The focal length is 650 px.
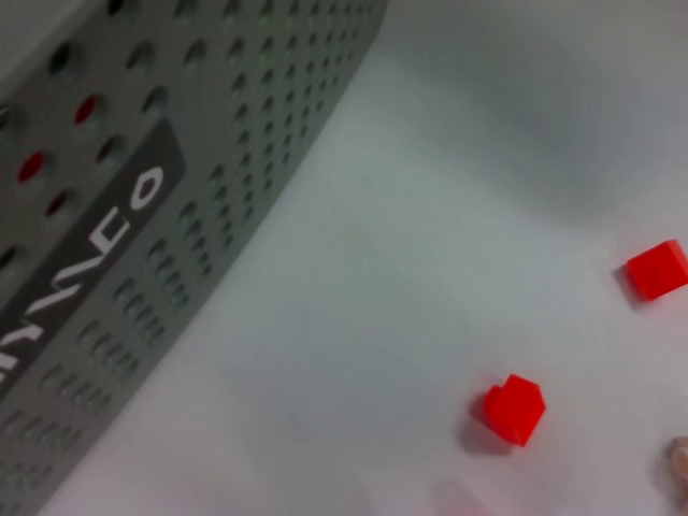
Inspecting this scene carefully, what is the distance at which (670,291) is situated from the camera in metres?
0.23

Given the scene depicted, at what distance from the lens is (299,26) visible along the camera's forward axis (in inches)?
5.34

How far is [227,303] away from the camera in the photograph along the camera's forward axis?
209mm

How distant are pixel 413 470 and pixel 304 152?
106 millimetres

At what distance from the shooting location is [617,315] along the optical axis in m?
0.22

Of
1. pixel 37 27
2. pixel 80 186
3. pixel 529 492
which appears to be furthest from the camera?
pixel 529 492

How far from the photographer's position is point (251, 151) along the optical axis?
0.15 meters

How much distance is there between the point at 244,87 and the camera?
0.13 metres

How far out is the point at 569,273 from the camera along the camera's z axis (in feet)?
0.74

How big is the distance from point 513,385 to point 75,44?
0.530ft

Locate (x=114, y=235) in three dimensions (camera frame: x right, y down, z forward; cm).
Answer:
(-3.7, -0.4, 11.0)

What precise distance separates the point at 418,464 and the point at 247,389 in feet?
0.19

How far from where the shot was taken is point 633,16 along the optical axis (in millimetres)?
265

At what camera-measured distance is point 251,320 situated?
208 millimetres

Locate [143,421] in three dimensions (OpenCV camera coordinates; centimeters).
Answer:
(-5.7, 4.7, 19.5)

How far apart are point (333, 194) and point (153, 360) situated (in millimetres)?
84

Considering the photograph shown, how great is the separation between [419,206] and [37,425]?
0.14 meters

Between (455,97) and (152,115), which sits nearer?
(152,115)

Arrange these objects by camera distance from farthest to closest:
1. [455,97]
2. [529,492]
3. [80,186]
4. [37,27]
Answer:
[455,97] > [529,492] > [80,186] > [37,27]

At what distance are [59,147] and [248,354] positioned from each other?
13.0cm

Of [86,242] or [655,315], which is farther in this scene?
[655,315]

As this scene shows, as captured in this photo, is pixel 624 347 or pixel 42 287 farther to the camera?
pixel 624 347

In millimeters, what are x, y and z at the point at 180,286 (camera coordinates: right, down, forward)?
(-38, 6, 159)
